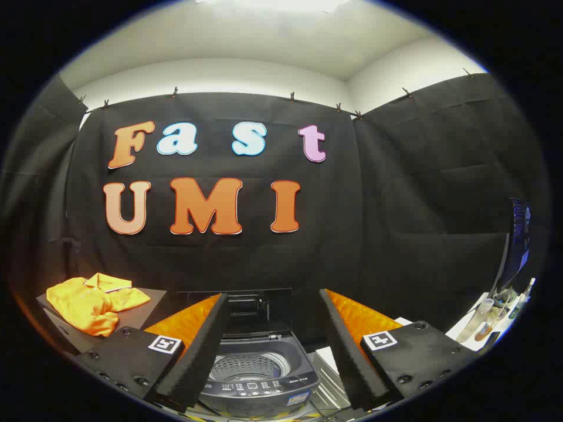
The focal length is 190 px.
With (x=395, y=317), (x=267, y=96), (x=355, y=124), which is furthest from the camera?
(x=355, y=124)

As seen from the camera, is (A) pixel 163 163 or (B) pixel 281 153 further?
(B) pixel 281 153

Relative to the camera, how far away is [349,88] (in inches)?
61.41

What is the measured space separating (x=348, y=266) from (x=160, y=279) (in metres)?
1.142

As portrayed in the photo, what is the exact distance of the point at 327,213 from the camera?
1147 mm

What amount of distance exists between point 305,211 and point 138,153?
1.093 m

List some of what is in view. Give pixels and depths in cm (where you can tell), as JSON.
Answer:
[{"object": "dark stand", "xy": [136, 316], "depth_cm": 30.0}, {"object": "small grey top-loading washing machine", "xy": [257, 375]}, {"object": "orange shirt", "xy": [92, 302]}, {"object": "dark monitor", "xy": [518, 241]}]

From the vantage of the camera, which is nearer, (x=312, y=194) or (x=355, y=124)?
(x=312, y=194)

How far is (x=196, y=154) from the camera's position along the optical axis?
0.965 m

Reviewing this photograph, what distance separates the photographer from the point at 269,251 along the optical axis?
1019 millimetres

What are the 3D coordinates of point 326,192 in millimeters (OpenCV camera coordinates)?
(282, -132, 1164)

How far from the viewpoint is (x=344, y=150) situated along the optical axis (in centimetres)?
123.9

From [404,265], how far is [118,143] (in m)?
1.909

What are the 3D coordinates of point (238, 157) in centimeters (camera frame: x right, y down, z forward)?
(-24.1, -35.1, 103.3)

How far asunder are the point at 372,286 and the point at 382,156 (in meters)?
0.961

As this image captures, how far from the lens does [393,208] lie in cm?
99.3

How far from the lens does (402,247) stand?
0.906 m

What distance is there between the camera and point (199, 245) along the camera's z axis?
91.5 cm
